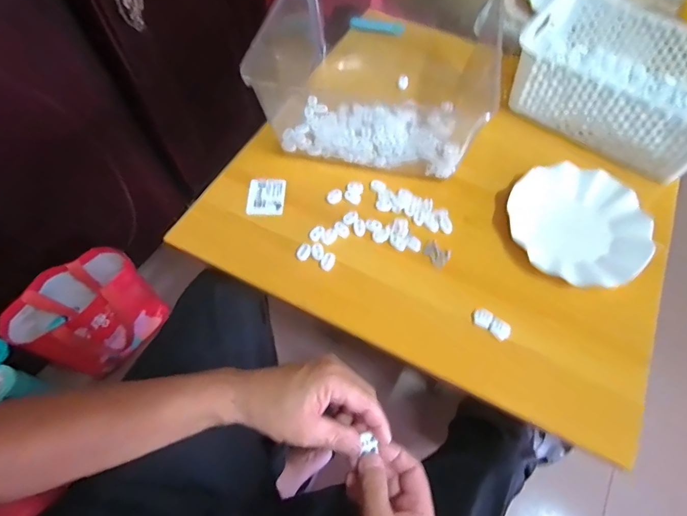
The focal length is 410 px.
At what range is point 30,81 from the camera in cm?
69.2

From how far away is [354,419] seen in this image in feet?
1.287

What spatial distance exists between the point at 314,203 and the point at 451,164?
0.645ft

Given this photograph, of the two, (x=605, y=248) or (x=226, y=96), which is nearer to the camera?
(x=605, y=248)

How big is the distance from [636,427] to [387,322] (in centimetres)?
30.1

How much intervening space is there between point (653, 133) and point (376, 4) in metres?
0.761

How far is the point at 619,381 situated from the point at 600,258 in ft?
0.513

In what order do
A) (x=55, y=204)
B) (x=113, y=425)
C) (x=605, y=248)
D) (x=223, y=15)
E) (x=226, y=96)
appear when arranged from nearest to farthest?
(x=113, y=425) → (x=605, y=248) → (x=55, y=204) → (x=223, y=15) → (x=226, y=96)

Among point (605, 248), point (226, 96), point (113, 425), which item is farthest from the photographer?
point (226, 96)

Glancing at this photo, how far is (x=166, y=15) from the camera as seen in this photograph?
81.4 cm

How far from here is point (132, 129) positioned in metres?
0.887

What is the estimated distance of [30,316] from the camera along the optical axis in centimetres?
83.3

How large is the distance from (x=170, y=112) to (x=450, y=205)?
0.703m

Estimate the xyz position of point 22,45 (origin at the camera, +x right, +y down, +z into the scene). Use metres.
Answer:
(-0.477, -0.317, 0.650)

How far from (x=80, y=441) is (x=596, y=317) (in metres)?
0.532

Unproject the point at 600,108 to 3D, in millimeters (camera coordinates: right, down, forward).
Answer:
(361, -209, 549)

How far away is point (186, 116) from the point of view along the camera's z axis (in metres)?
0.984

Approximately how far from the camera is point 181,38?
870 millimetres

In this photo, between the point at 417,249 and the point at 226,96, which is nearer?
the point at 417,249

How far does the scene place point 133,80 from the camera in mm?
832

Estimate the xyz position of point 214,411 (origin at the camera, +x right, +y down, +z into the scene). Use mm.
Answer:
(-111, 134, 365)

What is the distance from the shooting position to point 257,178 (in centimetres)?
58.5

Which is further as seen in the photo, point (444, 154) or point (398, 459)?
point (444, 154)
